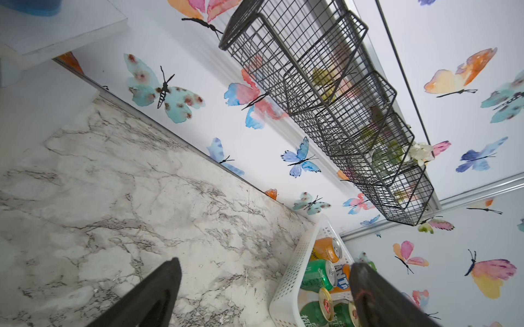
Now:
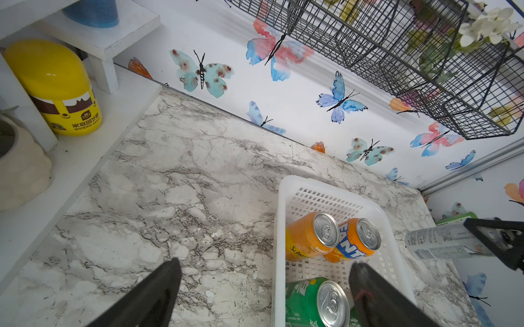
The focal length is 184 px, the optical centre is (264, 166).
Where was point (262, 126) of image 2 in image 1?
[221, 163]
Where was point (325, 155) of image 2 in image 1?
[276, 202]
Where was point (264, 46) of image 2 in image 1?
[246, 93]
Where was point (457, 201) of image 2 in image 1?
[363, 251]
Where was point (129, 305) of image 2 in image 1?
on the gripper
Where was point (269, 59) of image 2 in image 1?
[248, 106]
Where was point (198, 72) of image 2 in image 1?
[159, 90]
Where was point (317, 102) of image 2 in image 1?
[281, 156]
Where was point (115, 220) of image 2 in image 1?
out of view
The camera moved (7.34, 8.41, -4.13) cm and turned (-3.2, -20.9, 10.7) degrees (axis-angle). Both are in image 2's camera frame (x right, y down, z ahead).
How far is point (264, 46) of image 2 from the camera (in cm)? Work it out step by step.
Match in image 1: (246, 93)
Lens distortion: small, but non-square pixels can throw off triangulation
Depth ≈ 41.2 cm
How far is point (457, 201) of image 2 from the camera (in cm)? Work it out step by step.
Match in image 1: (363, 251)
Lens distortion: small, but non-square pixels can throw off triangulation
Depth ≈ 66.8 cm
